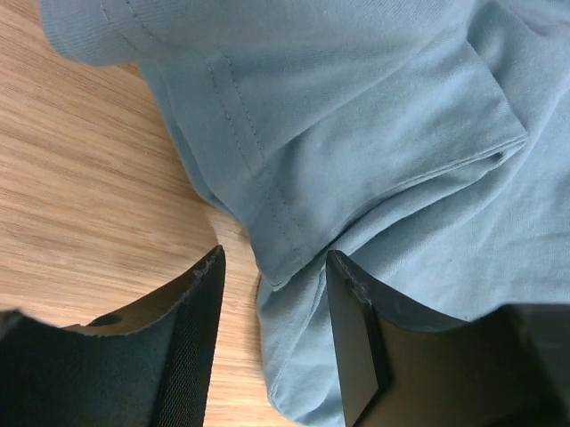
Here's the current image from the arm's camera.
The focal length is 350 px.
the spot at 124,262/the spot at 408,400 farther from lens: spot at 124,262
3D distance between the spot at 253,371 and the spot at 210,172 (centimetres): 12.5
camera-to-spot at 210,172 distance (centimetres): 12.5
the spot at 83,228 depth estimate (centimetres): 12.7
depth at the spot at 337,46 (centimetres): 9.8
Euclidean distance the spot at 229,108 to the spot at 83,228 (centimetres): 6.9
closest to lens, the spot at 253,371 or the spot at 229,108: spot at 229,108
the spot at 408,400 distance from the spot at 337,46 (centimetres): 8.9
